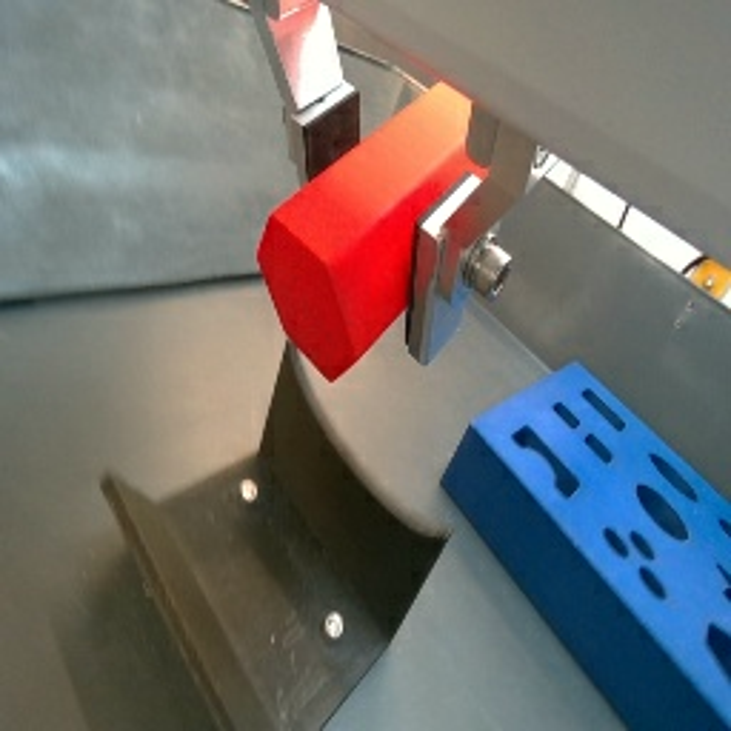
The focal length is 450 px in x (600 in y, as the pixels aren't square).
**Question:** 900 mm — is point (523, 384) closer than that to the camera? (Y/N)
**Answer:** Y

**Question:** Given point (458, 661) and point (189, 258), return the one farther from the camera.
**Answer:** Point (189, 258)

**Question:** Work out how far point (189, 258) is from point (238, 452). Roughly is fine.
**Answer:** 157 mm

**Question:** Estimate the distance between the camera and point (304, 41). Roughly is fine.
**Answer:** 130 mm

